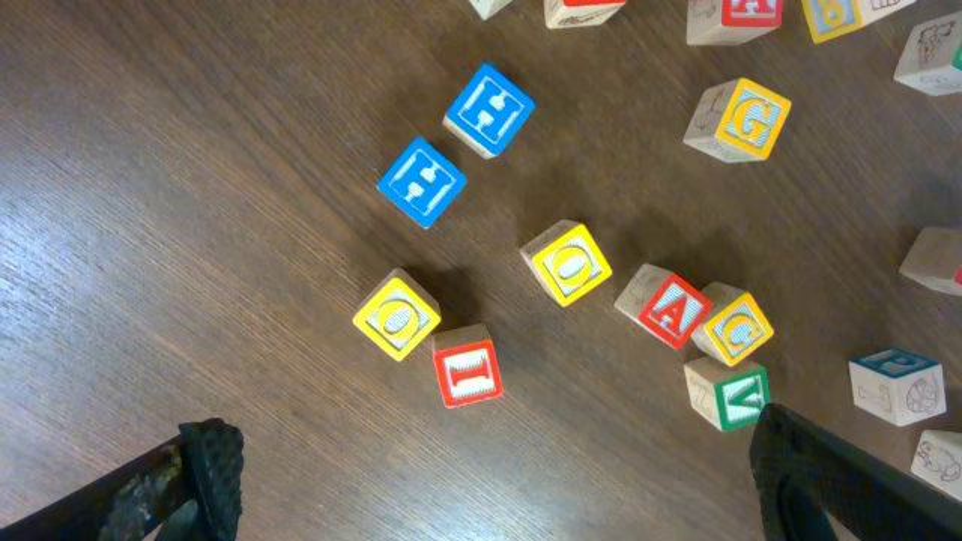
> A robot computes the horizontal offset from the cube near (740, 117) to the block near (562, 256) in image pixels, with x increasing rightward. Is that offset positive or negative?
negative
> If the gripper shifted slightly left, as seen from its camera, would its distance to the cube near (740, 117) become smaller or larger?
larger
